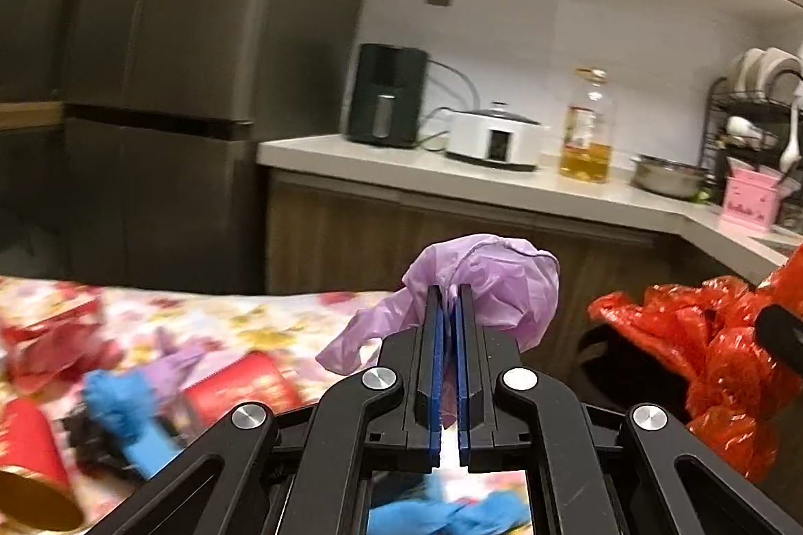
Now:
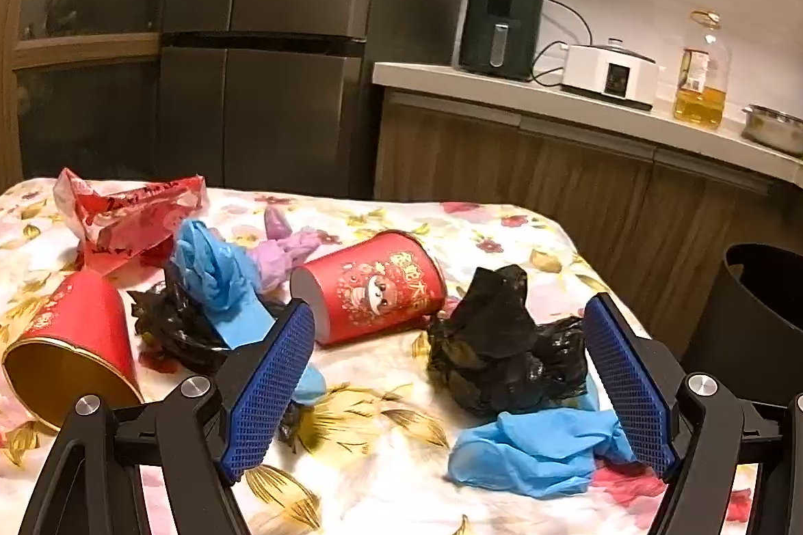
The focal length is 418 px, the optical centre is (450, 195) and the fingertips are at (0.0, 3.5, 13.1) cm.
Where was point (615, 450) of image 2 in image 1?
[455, 534]
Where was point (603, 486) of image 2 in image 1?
out of view
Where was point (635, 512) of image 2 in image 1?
out of view
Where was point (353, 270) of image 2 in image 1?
[223, 395]
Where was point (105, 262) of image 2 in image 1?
[31, 382]
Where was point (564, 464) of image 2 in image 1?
out of view
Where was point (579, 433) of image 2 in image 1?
[421, 522]
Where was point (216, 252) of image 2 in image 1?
[114, 395]
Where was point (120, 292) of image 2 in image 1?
[48, 412]
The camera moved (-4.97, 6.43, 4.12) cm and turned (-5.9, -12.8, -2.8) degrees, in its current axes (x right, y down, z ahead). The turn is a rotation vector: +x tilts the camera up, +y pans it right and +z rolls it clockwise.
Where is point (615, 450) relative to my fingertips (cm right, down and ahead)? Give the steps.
Match in image 1: (455, 534)
Lens distortion: too large to triangulate
Estimated depth ≈ 18.5 cm
Right of the camera ≈ 9.1 cm
Down from the camera ≈ 14.0 cm
From the fingertips = (right, down, depth) - fingertips = (9.1, 14.0, 18.5) - (0.0, 3.5, 13.1) = (9.1, 10.5, 5.4) cm
Would closing now pinch that exact spot? no
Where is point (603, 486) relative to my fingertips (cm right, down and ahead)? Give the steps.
Match in image 1: out of view, so can't triangulate
Estimated depth ≈ 17.2 cm
Right of the camera ≈ 8.2 cm
Down from the camera ≈ 15.6 cm
From the fingertips = (right, down, depth) - fingertips = (8.2, 15.6, 17.2) - (0.0, 3.5, 13.1) = (8.2, 12.1, 4.1) cm
Would closing now pinch that exact spot? no
